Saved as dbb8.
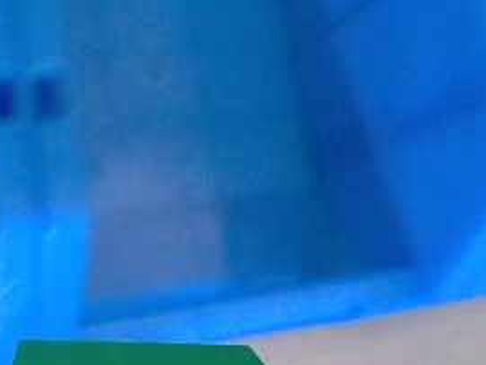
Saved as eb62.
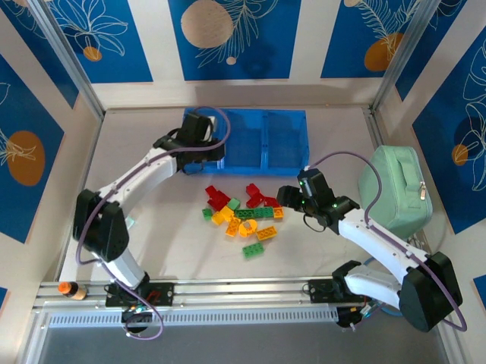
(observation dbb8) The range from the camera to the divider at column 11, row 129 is 0.155 m.
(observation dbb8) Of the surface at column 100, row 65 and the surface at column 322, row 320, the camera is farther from the surface at column 100, row 65.
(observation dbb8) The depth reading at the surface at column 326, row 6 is 0.296 m.
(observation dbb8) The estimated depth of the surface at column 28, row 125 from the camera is 0.157 m.
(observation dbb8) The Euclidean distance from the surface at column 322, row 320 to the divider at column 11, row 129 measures 0.133 m.
